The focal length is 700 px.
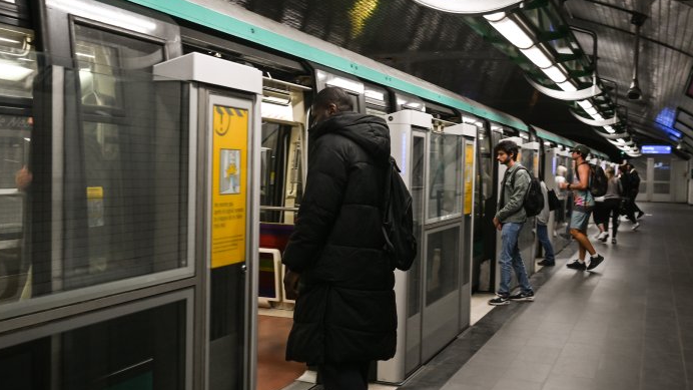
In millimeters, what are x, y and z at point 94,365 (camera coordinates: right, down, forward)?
(-777, 525, 2150)

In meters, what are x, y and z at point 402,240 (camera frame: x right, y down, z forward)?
(0.26, 0.21, 3.32)

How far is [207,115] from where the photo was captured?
8.47 ft

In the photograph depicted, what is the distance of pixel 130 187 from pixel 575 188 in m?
9.22

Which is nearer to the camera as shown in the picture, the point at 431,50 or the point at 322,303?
the point at 322,303

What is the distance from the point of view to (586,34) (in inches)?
426

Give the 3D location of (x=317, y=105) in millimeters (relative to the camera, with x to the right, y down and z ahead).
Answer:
(-136, -423, 3345)

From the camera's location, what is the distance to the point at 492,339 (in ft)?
20.3

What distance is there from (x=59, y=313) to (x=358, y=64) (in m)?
3.26

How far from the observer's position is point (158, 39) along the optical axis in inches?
107

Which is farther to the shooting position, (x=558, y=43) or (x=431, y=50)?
(x=431, y=50)

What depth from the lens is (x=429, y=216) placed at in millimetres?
5187

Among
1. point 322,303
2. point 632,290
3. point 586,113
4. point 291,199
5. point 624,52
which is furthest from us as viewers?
point 586,113

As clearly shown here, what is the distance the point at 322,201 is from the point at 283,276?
352 centimetres

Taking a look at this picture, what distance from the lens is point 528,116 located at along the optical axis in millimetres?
23051

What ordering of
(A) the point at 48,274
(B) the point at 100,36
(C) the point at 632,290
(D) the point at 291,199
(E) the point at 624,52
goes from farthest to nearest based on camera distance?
(E) the point at 624,52, (C) the point at 632,290, (D) the point at 291,199, (B) the point at 100,36, (A) the point at 48,274

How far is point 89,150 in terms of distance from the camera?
2.10 metres

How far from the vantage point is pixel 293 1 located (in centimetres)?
903

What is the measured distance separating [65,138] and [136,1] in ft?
2.73

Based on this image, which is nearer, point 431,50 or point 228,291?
point 228,291

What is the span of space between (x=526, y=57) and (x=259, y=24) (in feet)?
13.1

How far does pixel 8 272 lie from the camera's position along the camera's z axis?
1.83m

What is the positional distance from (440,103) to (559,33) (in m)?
1.47
